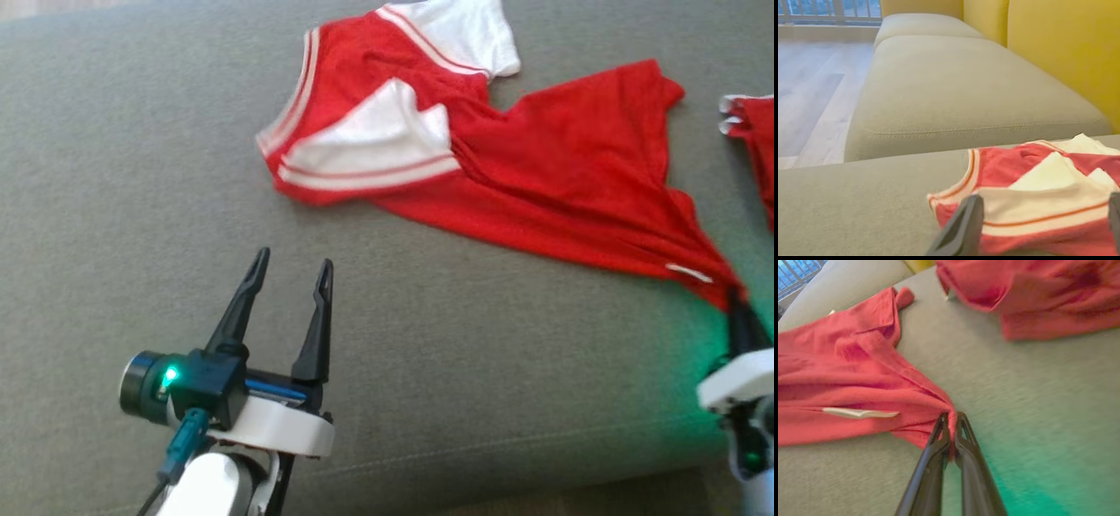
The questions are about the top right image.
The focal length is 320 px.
> How far do you reckon the surface at (x=856, y=29) is from the cushion near (x=966, y=89), in metres?
Roughly 3.13 m.
> Say whether the surface at (x=858, y=53) sits closer to the lens than the cushion near (x=966, y=89) does. (Y/N)
N.
> Which one is closer to the lens, the surface at (x=1091, y=83) or the surface at (x=856, y=29), in this image?
The surface at (x=1091, y=83).
> Estimate depth: the surface at (x=1033, y=44). Give it in metres.
Roughly 1.28 m.
> The surface at (x=865, y=58) or the surface at (x=1065, y=26), which one's closer?
The surface at (x=1065, y=26).
> What's the depth of the surface at (x=903, y=38) in this frame, in metres?
Roughly 1.50 m.
> The surface at (x=1091, y=83) is how far from the surface at (x=1033, y=44), in metres?
Roughly 0.48 m.
